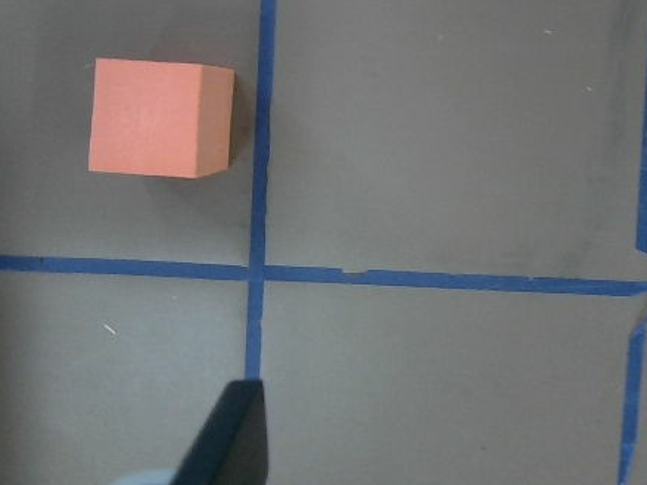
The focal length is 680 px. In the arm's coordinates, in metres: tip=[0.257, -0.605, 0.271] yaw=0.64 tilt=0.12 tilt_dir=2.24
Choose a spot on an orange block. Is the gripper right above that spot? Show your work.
Orange block: pixel (161, 114)
Spot straight below the gripper: (444, 240)
Offset right in the image ≈ -0.152 m
Offset up in the image ≈ 0.080 m
Image right, in the arm's axes = (cos(yaw), sin(yaw)) = (cos(0.64), sin(0.64)) = (0.802, 0.597)
Image up, in the arm's axes = (-sin(yaw), cos(yaw)) = (-0.597, 0.802)
Move = offset right × image right + offset up × image up = -0.152 × (0.802, 0.597) + 0.080 × (-0.597, 0.802) = (-0.170, -0.027) m
Target = tip + move = (0.257, -0.605) + (-0.170, -0.027) = (0.087, -0.632) m
Length of the move = √((-0.170)² + (-0.027)²) = 0.172 m
Lined up (within 0.02 m)? 0.172 ≥ 0.02, so no
